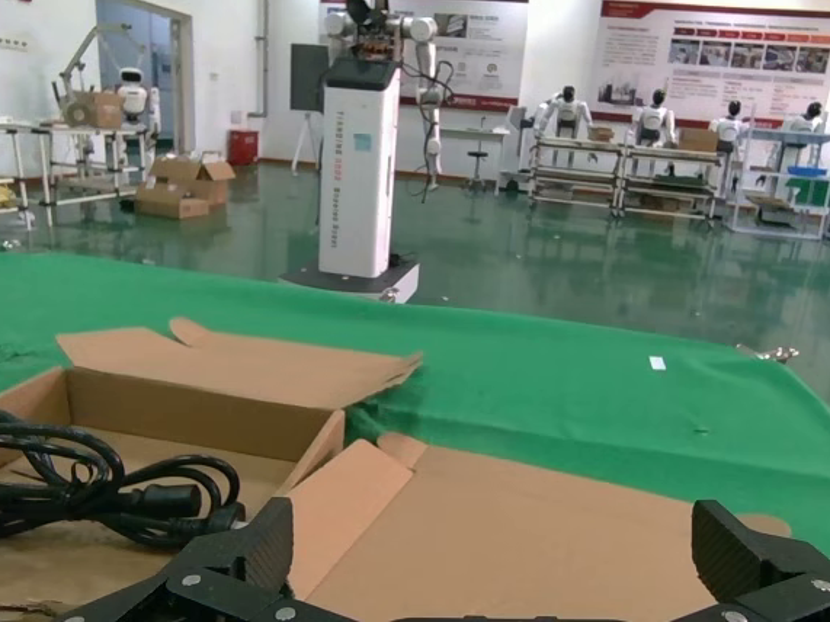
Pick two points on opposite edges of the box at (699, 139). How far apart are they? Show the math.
True size ≈ 34.2 cm
Edges: (681, 137), (717, 142)
Size in pixels = sqrt((717 - 681)^2 + (142 - 137)^2) = 36 px
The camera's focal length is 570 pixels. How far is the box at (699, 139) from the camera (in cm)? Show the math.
Depth = focal length * true size / size in pixels = 570 * 34.2 / 36 = 541.5 cm
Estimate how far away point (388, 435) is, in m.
0.493
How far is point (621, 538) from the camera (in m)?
0.386
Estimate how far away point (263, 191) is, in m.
5.773
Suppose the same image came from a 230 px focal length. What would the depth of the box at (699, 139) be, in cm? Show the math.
Depth = focal length * true size / size in pixels = 230 * 34.2 / 36 = 218.5 cm
